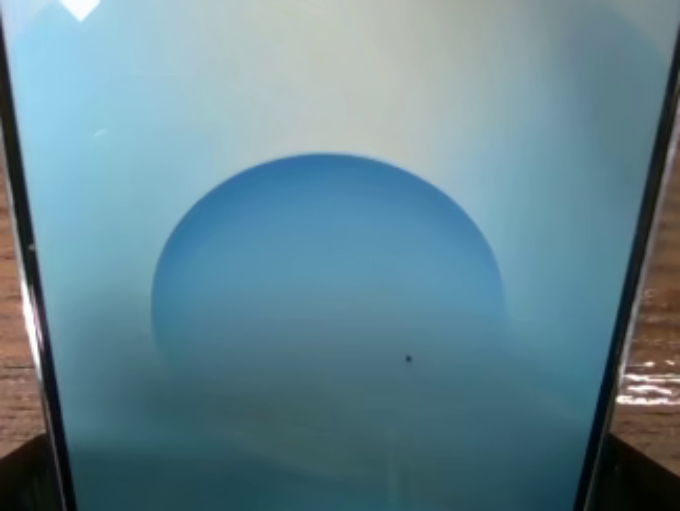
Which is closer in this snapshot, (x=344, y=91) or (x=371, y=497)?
(x=344, y=91)

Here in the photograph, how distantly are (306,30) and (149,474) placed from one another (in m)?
0.06

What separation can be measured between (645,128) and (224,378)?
54 mm

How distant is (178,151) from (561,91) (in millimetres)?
39

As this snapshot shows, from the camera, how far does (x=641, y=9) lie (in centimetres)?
6.4

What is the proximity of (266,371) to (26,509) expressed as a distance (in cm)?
3.3

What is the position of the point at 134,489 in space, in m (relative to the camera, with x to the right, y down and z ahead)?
(-0.027, 0.030, 0.089)

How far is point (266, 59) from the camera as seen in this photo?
0.07 metres

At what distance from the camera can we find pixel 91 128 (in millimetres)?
69

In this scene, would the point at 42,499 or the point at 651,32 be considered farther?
the point at 42,499

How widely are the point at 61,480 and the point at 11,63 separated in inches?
2.11

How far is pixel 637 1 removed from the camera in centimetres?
6.3

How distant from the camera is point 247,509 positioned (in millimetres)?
90

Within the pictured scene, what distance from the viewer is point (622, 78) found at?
0.07m

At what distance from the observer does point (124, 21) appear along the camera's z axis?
65 millimetres

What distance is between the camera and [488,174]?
70 millimetres

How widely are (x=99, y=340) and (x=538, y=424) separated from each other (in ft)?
0.18

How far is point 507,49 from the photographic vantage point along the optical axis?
6.5 cm

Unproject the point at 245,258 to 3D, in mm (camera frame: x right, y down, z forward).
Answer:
(-10, 0, 75)

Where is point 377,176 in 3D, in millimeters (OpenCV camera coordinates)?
(4, -8, 71)
